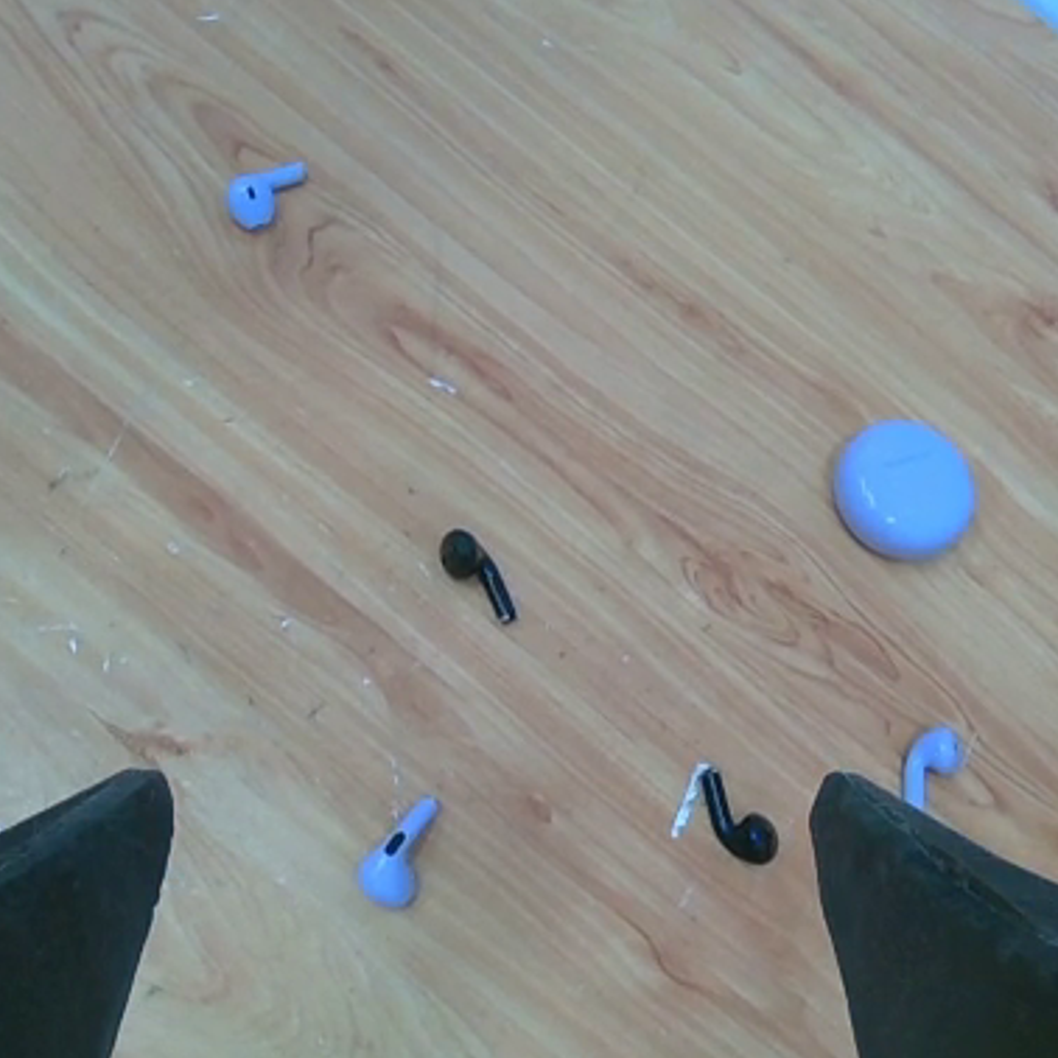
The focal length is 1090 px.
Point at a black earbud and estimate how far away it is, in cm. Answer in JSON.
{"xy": [751, 835], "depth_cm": 32.8}
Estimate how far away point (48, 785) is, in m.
0.293
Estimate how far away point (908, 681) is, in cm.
36.7
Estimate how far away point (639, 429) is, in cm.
37.3
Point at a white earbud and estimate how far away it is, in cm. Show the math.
Location: (384, 874)
Edge pixels: (380, 905), (406, 813)
Apparent span = sqrt((406 - 380)^2 + (905 - 813)^2) = 96 px
Actual span ≈ 2.6 cm
Depth = focal length * actual span / apparent span = 1090 * 2.6 / 96 = 29.5 cm
